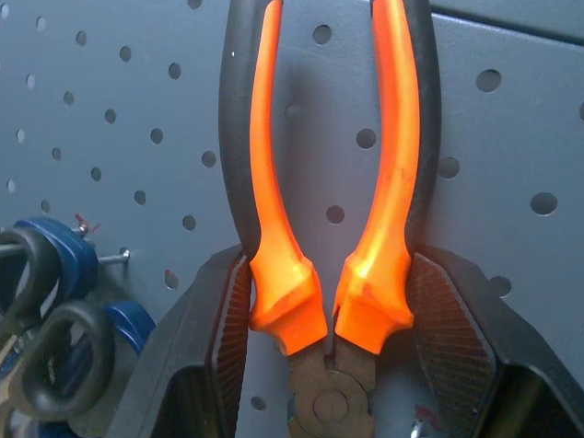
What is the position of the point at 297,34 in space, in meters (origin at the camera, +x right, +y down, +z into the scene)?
(0.002, -0.055, 0.108)

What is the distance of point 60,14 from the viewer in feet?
0.46

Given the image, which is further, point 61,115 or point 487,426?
point 61,115

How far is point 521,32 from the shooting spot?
92 millimetres

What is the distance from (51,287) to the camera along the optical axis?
0.12 metres

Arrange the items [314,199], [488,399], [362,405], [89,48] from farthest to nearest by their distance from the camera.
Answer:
1. [89,48]
2. [314,199]
3. [362,405]
4. [488,399]

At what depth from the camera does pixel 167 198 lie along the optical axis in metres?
0.13

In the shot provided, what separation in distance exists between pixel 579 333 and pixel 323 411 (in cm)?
7.1

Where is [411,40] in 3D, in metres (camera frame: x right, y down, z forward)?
(0.026, -0.039, 0.079)

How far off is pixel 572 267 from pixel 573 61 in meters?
0.05

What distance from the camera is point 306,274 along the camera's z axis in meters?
0.09

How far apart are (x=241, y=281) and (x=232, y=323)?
12mm

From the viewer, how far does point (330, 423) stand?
9.3 cm

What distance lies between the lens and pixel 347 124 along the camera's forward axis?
107 millimetres

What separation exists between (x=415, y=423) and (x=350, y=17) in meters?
0.12

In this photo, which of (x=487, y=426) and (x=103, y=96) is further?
(x=103, y=96)

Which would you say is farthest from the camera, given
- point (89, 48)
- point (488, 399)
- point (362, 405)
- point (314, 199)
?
point (89, 48)

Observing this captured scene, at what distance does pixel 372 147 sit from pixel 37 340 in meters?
0.12

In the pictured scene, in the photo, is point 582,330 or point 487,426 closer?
point 487,426

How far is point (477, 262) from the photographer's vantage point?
10.2cm

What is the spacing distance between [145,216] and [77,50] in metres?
0.07

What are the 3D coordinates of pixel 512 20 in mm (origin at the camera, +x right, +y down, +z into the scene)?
(56, -51, 92)

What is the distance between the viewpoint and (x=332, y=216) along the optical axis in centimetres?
11.2
